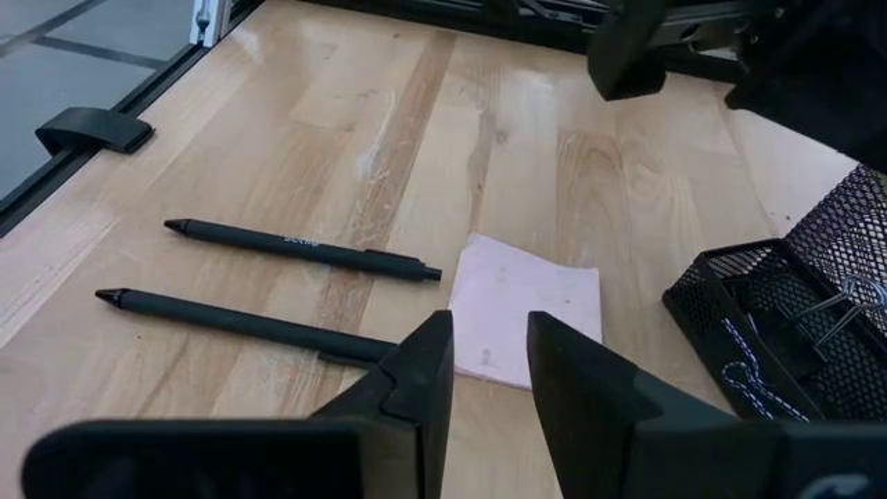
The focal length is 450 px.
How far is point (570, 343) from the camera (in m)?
0.084
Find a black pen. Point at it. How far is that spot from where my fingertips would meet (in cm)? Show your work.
Where the fingertips would meet: pixel (488, 327), depth ≈ 10.9 cm
Black pen: pixel (367, 261), depth ≈ 22.9 cm
Forward = object depth - fingertip depth = 22.9 - 10.9 = 12.0 cm
Right of the fingertips ≈ -5.0 cm
Down from the fingertips ≈ -1.3 cm
Total distance = √(forward² + right² + down²) = √(12.0² + (-5.0)² + (-1.3)²) = 13.1 cm
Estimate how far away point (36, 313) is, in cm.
19.8
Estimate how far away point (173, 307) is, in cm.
20.0
